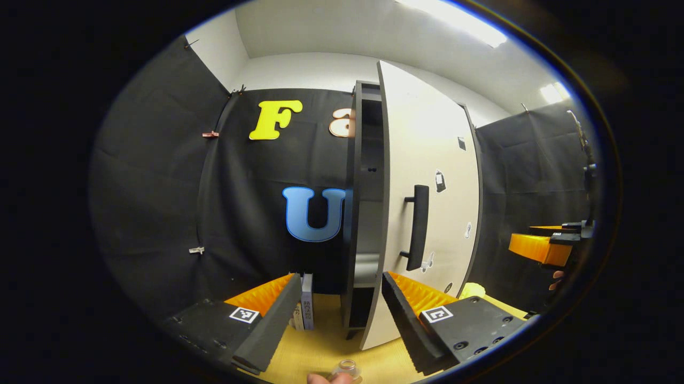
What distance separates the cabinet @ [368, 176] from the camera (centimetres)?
Somewhere near 66.7 centimetres.
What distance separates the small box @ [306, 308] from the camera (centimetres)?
Somewhere near 44.1 centimetres.
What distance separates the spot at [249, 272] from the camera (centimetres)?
Somewhere near 76.2 centimetres.
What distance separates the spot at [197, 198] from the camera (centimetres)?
Somewhere near 65.7 centimetres.
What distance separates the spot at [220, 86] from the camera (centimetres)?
Somewhere near 62.3 centimetres.
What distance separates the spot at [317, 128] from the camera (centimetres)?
Somewhere near 84.7 centimetres.
